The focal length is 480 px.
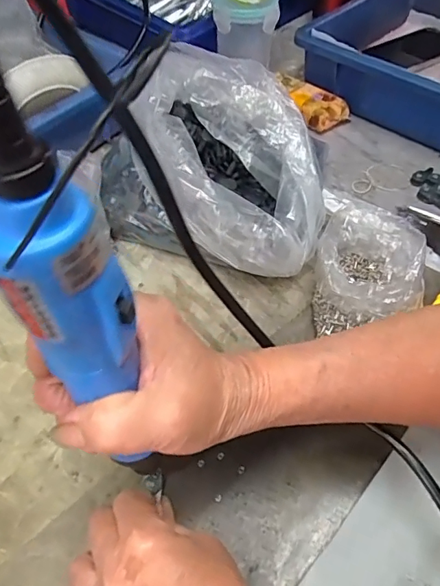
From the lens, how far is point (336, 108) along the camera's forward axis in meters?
0.547

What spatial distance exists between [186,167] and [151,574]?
0.294 metres

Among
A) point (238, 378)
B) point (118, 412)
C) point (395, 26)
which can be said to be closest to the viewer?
point (118, 412)

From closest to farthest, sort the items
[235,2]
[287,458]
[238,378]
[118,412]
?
[118,412] → [238,378] → [287,458] → [235,2]

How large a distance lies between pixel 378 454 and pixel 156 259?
245 mm

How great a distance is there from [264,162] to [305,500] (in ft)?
0.992

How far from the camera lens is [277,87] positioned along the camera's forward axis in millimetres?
417

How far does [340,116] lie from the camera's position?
0.554m

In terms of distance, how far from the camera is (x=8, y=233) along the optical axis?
4.89 inches

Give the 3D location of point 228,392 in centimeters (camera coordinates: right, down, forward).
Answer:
(0.4, 4.6, 22.2)

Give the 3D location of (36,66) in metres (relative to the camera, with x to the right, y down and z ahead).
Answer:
(-0.167, -0.207, 0.429)

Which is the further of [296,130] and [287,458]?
[296,130]

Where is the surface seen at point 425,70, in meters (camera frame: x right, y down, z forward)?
(0.272, -0.294, 0.624)

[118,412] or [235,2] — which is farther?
[235,2]

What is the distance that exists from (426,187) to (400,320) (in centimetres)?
27.2

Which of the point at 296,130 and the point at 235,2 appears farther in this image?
the point at 235,2

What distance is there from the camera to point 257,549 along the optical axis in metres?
0.293

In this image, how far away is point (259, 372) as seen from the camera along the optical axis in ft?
0.783

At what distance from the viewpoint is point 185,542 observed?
24.3 cm

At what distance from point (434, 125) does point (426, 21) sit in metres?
0.291

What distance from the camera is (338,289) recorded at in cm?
36.4

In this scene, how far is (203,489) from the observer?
1.029 ft

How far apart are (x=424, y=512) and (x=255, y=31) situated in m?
0.522
